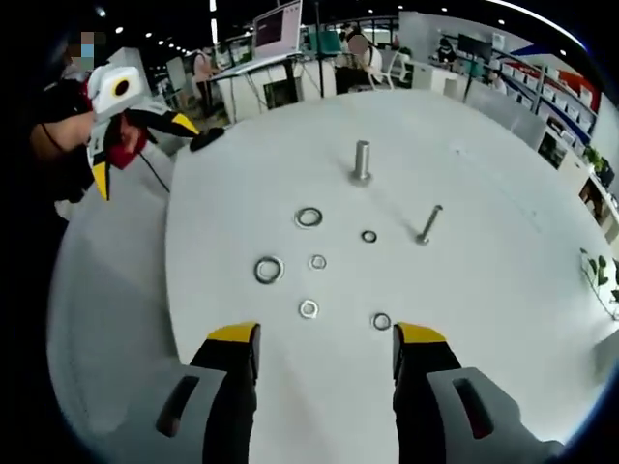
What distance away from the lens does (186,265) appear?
227 millimetres

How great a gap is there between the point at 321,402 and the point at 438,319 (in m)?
0.133

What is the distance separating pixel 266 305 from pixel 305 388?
0.088 meters

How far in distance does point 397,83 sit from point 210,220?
3.388 m

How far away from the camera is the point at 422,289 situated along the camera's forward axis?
0.185 m

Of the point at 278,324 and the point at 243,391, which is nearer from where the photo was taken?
the point at 243,391

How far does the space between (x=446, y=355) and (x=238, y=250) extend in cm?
22.8

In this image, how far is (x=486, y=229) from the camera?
21.9 cm

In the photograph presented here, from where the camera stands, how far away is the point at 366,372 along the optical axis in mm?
145

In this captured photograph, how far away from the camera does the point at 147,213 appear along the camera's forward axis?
0.896ft

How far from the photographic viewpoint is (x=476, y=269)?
0.616 ft

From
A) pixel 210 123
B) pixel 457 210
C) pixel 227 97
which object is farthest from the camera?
pixel 210 123

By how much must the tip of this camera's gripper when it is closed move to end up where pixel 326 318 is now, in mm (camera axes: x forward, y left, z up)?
(53, -5, -14)

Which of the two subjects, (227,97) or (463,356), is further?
(227,97)

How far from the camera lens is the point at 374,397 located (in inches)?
5.09

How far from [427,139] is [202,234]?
468mm

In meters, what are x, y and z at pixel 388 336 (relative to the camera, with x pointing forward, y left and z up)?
(0.162, -0.064, -0.091)

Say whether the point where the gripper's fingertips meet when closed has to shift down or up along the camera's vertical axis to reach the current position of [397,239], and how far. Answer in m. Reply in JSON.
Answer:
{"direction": "up", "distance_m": 0.059}

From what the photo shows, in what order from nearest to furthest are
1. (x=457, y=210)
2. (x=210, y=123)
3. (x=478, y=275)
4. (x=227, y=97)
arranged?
(x=478, y=275) → (x=457, y=210) → (x=227, y=97) → (x=210, y=123)

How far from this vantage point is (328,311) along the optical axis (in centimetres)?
18.3

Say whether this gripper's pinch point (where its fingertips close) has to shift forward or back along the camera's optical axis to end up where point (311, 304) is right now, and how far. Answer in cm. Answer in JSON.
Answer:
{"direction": "forward", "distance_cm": 6.3}

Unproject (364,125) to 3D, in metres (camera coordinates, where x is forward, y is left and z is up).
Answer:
(0.415, -0.109, 0.256)

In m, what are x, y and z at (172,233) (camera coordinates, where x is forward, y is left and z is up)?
(0.264, 0.224, 0.005)

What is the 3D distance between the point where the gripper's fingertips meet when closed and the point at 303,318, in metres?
0.059

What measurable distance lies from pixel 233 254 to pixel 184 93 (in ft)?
14.768

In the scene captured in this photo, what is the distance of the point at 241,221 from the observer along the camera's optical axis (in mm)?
261
